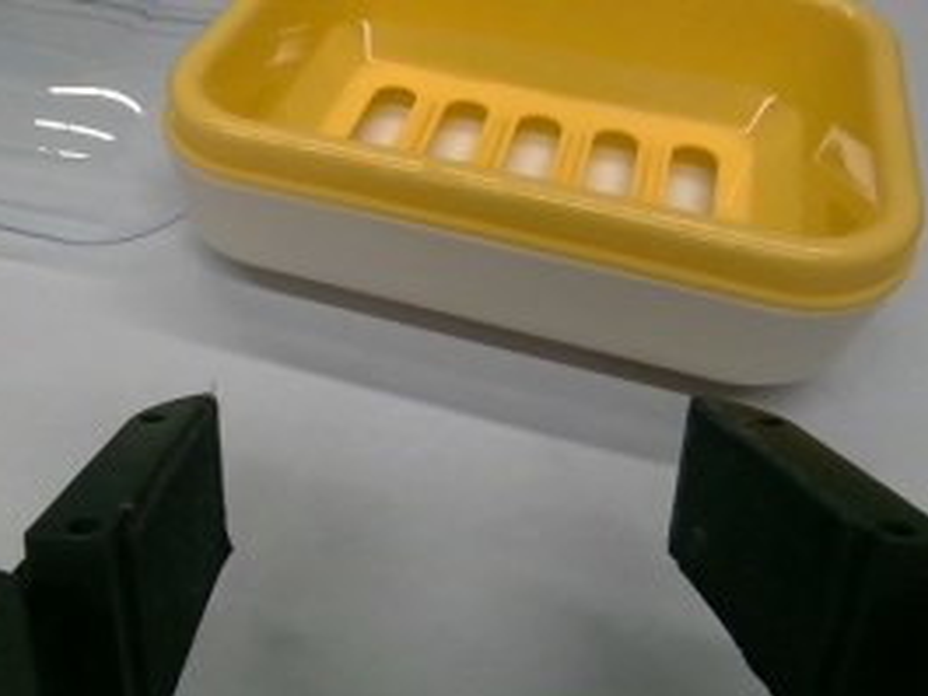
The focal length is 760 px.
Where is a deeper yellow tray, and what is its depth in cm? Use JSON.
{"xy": [660, 141], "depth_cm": 17.0}
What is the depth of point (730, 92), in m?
0.17
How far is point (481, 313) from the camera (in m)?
0.14
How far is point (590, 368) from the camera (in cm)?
14.5
